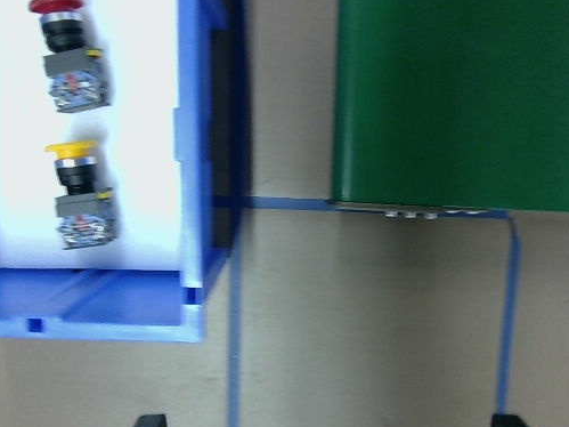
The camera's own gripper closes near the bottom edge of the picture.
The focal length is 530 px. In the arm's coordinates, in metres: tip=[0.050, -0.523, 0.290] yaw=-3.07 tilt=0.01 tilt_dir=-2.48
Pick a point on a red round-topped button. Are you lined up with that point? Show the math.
Red round-topped button: pixel (57, 1)
Spot straight below the gripper: (306, 265)
Gap right in the picture ≈ -0.171 m
Gap up in the picture ≈ 0.202 m
Picture right, in the arm's axes = (cos(yaw), sin(yaw)) = (cos(-3.07), sin(-3.07)) = (-0.997, -0.072)
Picture up, in the arm's axes = (-sin(yaw), cos(yaw)) = (0.072, -0.997)
Move = gap right × picture right + gap up × picture up = -0.171 × (-0.997, -0.072) + 0.202 × (0.072, -0.997) = (0.185, -0.189) m
Goal = tip + move = (0.050, -0.523) + (0.185, -0.189) = (0.235, -0.712) m
Distance to move = √(0.185² + (-0.189)²) = 0.264 m
Lined up (within 0.02 m)? 0.264 ≥ 0.02, so no
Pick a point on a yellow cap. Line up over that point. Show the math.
Yellow cap: pixel (73, 150)
Spot straight below the gripper: (306, 265)
Gap right in the picture ≈ -0.168 m
Gap up in the picture ≈ 0.099 m
Picture right, in the arm's axes = (cos(yaw), sin(yaw)) = (cos(-3.07), sin(-3.07)) = (-0.997, -0.072)
Picture up, in the arm's axes = (-sin(yaw), cos(yaw)) = (0.072, -0.997)
Move = gap right × picture right + gap up × picture up = -0.168 × (-0.997, -0.072) + 0.099 × (0.072, -0.997) = (0.175, -0.087) m
Goal = tip + move = (0.050, -0.523) + (0.175, -0.087) = (0.225, -0.610) m
Distance to move = √(0.175² + (-0.087)²) = 0.195 m
Lined up before the move (within 0.02 m)? 0.195 ≥ 0.02, so no
